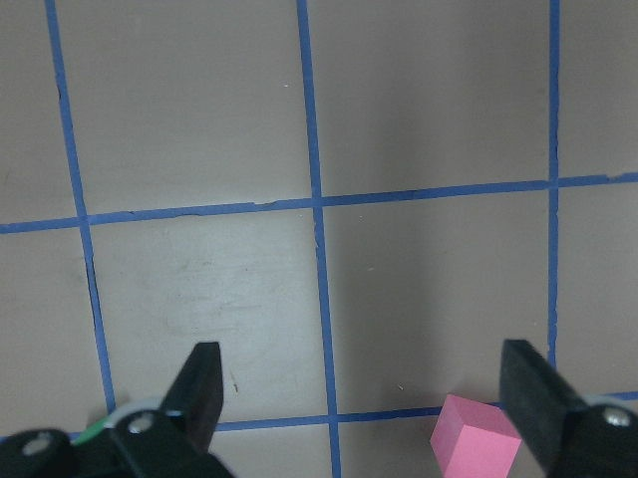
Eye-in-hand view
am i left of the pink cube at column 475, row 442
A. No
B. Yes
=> B
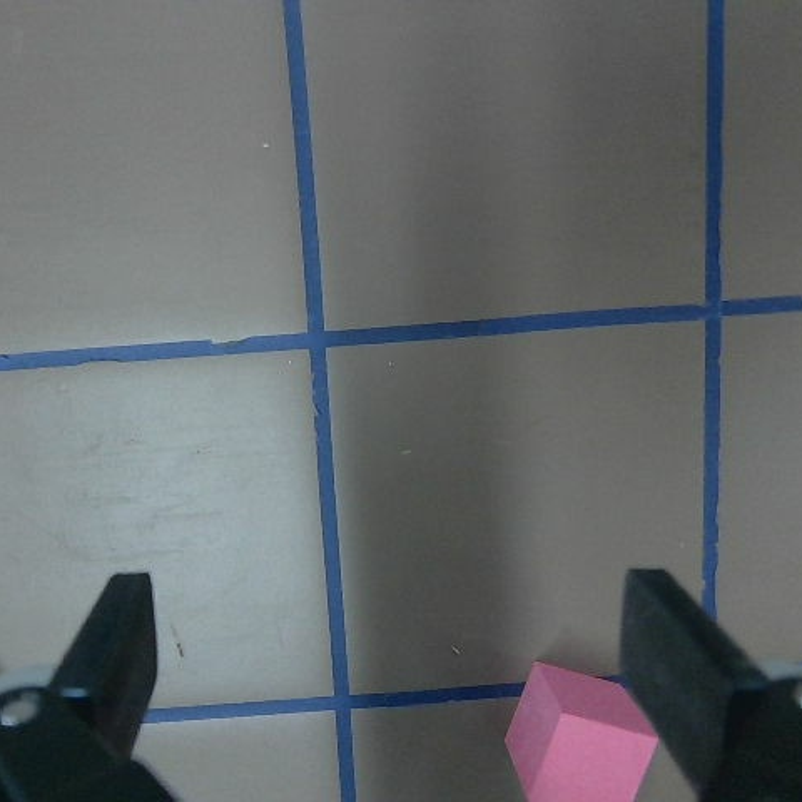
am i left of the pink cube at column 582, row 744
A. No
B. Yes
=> B
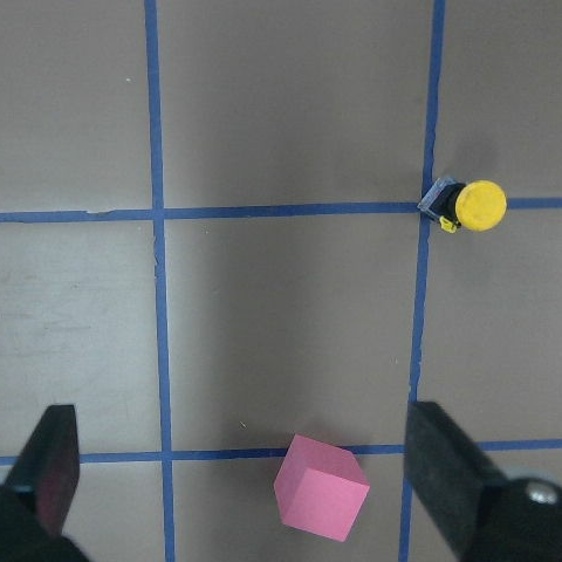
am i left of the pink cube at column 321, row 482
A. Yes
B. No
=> A
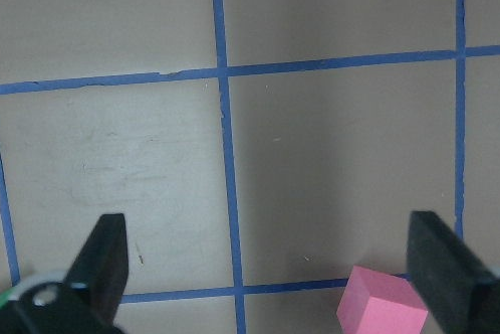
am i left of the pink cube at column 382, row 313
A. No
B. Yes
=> B
